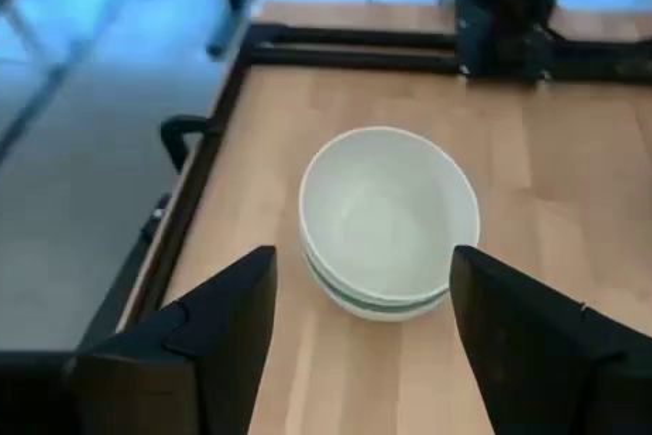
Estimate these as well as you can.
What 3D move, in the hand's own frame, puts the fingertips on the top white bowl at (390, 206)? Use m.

The fingertips will meet the top white bowl at (390, 206) after a gripper-frame move of 0.051 metres to the right, 0.109 metres down and 0.297 metres forward.

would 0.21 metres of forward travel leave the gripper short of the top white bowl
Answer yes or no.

yes

